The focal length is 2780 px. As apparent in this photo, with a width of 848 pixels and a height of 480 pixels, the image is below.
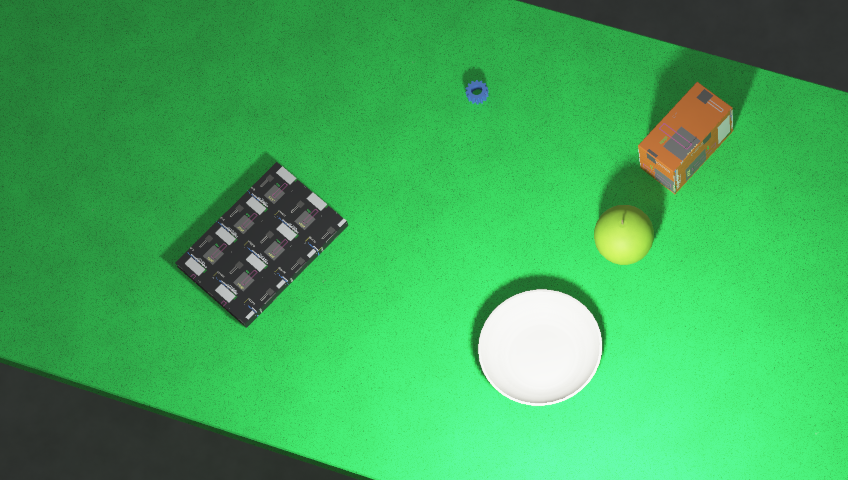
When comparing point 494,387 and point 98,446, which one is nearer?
point 494,387

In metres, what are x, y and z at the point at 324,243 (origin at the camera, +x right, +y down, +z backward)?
(-0.137, 0.005, -3.818)

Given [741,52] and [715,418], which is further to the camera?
[741,52]

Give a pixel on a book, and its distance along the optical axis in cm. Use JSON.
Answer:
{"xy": [261, 244], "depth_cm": 382.8}

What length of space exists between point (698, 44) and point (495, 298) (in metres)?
1.115

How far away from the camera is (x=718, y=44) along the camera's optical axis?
473.4 centimetres

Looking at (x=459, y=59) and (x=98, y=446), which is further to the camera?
(x=98, y=446)

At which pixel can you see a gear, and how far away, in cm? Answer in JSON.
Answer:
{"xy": [477, 97], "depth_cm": 387.8}

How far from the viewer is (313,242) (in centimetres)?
382.0

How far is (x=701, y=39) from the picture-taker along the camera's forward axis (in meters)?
4.742

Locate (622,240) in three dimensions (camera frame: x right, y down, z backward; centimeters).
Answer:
(26.5, 0.1, -370.8)

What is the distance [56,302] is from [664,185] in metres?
0.854

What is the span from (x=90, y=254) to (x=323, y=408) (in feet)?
1.343

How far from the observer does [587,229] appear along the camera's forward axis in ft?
12.454

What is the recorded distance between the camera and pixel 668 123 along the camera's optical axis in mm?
3760

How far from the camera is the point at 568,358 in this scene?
3.722m

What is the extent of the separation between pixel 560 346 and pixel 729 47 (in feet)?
3.790

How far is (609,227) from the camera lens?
3715mm

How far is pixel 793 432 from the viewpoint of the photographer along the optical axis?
11.973ft
